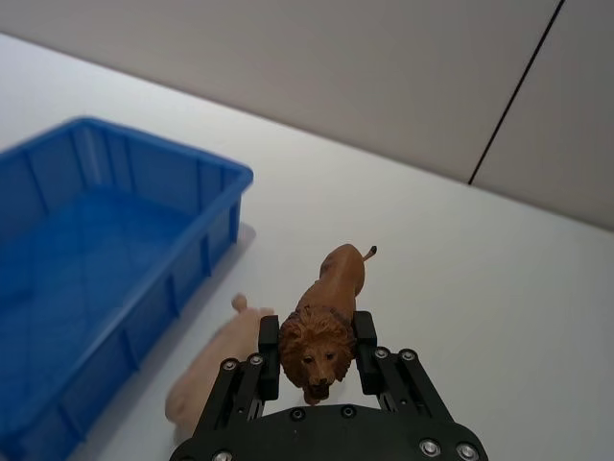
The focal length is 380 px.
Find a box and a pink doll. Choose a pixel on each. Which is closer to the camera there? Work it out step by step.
Box: at (207, 251), depth ~ 29.9 cm
Pink doll: at (207, 376), depth ~ 20.7 cm
Comparison: 20.7 < 29.9
Closer to the camera: pink doll
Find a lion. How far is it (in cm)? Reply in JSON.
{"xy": [339, 280], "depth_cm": 18.0}
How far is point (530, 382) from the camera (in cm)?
29.2
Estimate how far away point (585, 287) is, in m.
0.384
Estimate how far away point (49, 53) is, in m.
0.627
